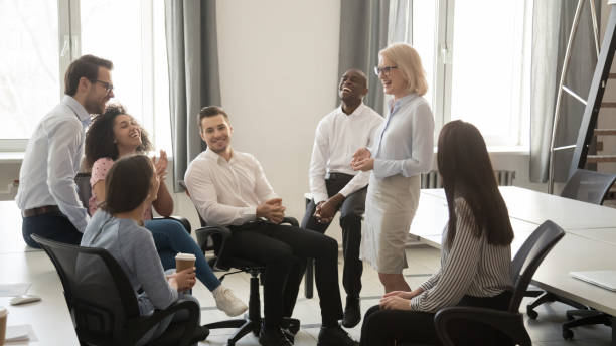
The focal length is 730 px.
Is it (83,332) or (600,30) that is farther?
(600,30)

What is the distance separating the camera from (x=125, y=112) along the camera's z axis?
350cm

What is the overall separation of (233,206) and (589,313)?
1.97 m

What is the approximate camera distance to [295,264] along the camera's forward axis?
3.55m

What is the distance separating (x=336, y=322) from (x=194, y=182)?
994 mm

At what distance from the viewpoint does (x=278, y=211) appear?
12.0 feet

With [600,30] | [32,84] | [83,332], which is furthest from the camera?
[600,30]

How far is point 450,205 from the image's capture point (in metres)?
2.36

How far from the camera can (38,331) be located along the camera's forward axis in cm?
196

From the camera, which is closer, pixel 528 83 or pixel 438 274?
pixel 438 274

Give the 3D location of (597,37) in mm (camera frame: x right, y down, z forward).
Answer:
(2213, -1035, 5566)

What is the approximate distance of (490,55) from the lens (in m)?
6.03

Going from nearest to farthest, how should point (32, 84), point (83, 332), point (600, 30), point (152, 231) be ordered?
point (83, 332) < point (152, 231) < point (32, 84) < point (600, 30)

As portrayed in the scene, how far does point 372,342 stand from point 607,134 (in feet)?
11.7

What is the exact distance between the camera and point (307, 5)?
531 centimetres

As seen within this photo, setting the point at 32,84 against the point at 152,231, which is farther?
the point at 32,84

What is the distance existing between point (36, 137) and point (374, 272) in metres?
2.77

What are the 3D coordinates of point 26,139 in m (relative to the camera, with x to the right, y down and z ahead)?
(-1.93, -0.23, 5.00)

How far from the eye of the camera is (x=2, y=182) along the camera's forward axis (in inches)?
190

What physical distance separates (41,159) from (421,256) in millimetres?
3332

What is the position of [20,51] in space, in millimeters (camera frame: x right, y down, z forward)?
(-1943, -820, 4922)

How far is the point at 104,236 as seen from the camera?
7.66 feet

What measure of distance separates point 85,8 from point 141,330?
3.37m
